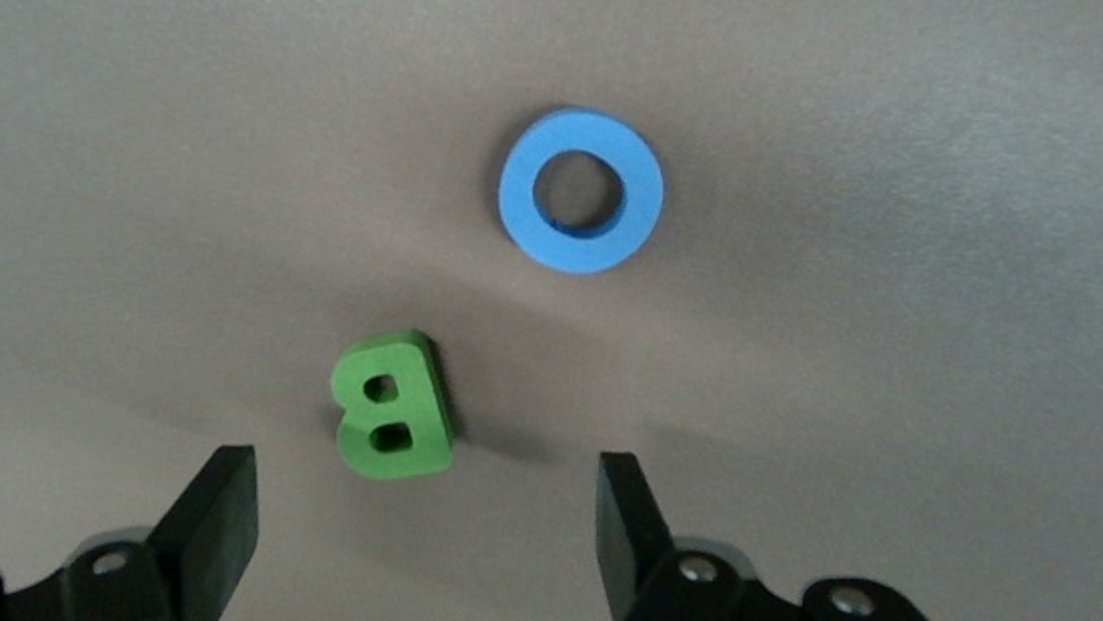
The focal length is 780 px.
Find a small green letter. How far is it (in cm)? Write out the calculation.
Position in the image: (395, 431)
Endpoints: (378, 337), (401, 478)
Size in pixels = sqrt((401 - 378)**2 + (478 - 337)**2) = 143 px
Actual size ~ 3.3 cm
Distance from the camera = focal length * actual size / size in pixels = 780 * 3.3 / 143 = 18.0 cm
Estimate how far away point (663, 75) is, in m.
0.158
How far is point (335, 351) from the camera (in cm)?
17.8
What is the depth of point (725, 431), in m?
0.173
